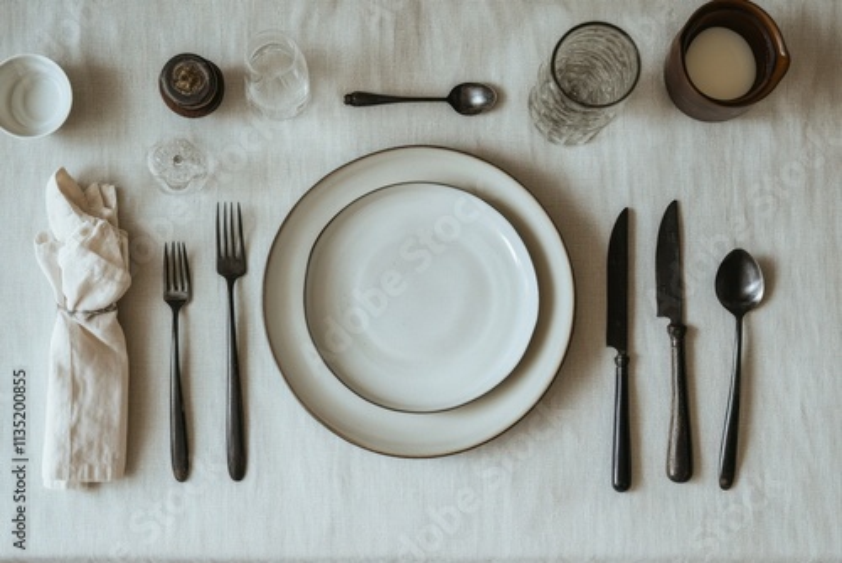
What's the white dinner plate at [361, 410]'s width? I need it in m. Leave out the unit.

0.249

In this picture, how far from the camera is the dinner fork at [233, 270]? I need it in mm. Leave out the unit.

933

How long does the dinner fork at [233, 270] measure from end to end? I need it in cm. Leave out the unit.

22.5

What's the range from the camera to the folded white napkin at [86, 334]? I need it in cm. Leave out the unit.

91.8

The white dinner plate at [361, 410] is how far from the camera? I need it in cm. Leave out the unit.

91.6

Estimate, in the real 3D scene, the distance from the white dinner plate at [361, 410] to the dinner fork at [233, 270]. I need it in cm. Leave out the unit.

15.4

